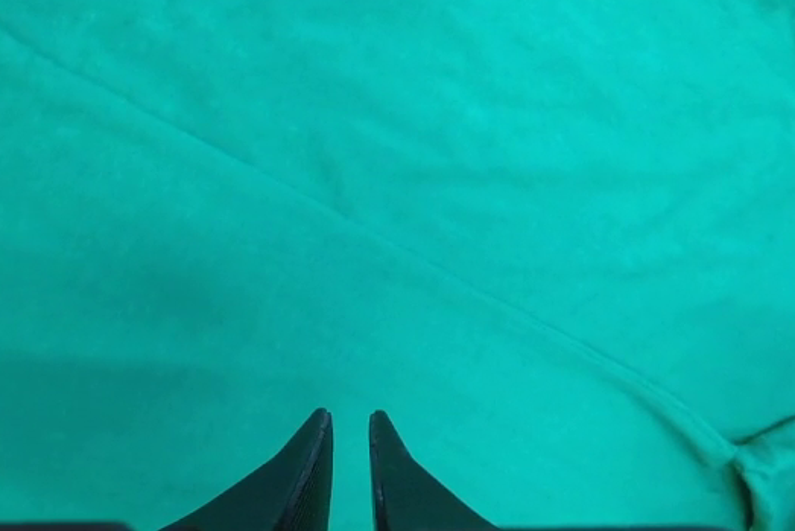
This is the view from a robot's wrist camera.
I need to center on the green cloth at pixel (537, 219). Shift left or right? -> right
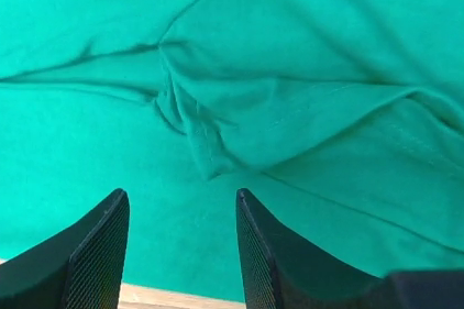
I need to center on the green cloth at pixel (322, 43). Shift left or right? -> right
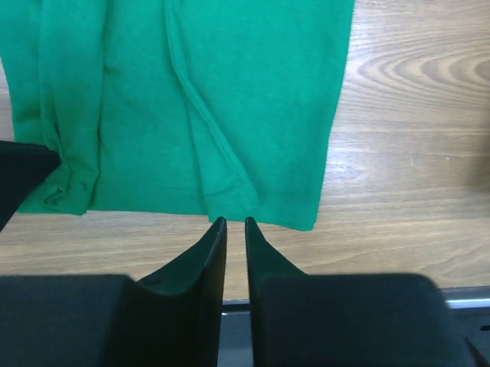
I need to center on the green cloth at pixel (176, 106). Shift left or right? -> left
